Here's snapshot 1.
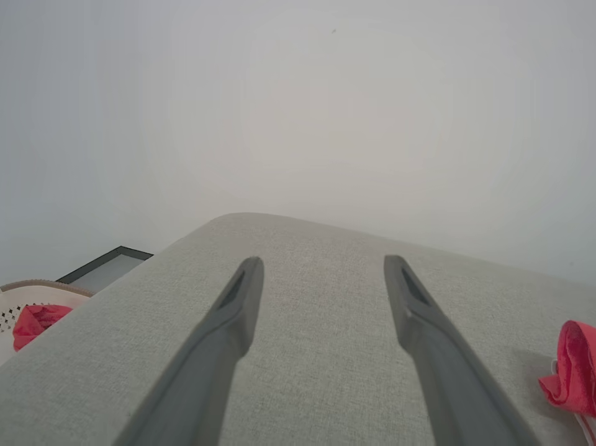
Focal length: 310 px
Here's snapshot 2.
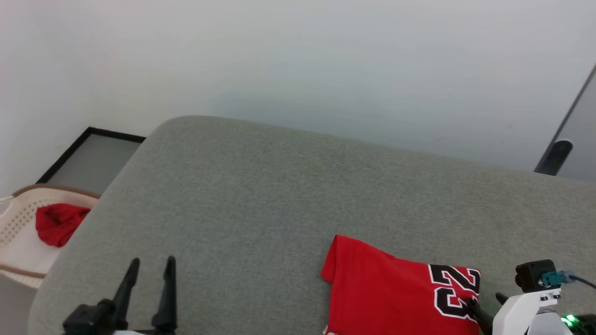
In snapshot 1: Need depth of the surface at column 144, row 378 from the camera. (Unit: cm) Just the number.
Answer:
26.1
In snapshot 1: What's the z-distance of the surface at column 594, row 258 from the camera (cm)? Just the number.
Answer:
56.1
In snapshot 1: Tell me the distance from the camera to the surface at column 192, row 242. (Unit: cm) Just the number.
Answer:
45.9
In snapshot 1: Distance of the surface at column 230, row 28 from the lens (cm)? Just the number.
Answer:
59.1
